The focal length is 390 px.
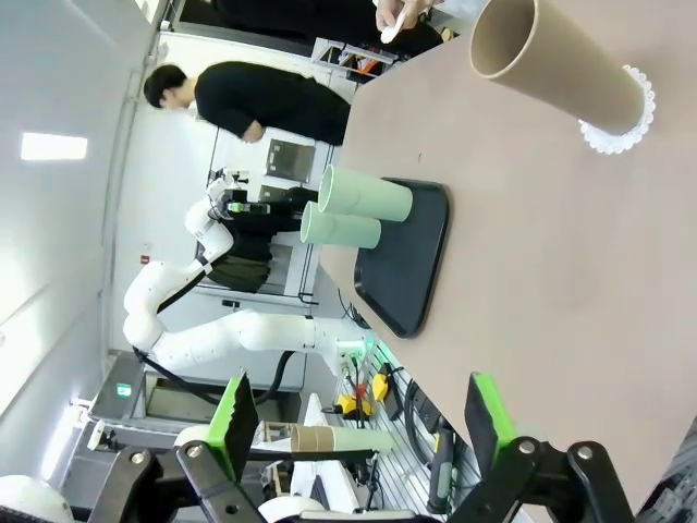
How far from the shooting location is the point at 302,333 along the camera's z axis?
1128mm

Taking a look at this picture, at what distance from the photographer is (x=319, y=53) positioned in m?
3.329

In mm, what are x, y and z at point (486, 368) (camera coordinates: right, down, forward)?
(165, 117, 456)

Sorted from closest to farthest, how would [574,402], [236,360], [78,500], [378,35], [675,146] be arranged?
1. [675,146]
2. [574,402]
3. [378,35]
4. [78,500]
5. [236,360]

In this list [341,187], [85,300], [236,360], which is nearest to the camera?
[341,187]

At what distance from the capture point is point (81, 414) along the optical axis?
3239mm

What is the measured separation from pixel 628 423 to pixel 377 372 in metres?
0.869

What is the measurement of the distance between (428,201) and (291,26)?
2.117 metres

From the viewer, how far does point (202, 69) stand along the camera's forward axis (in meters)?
3.786

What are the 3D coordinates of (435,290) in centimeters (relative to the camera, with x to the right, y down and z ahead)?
(13.0, 2.6, 60.1)

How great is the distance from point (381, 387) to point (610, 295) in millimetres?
752

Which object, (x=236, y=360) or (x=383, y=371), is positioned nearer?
(x=383, y=371)

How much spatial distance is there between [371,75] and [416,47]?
3.619ft

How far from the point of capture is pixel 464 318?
0.517 metres

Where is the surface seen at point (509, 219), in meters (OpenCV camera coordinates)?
(0.194, -0.066, 0.456)

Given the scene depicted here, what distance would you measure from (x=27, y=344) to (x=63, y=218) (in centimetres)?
110.1

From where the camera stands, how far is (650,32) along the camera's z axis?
0.811 ft

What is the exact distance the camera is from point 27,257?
6.956ft

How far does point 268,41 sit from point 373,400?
13.849ft

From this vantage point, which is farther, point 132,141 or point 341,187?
point 132,141

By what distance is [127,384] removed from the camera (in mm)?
4269

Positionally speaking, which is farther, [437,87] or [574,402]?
[437,87]

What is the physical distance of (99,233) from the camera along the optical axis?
11.856ft
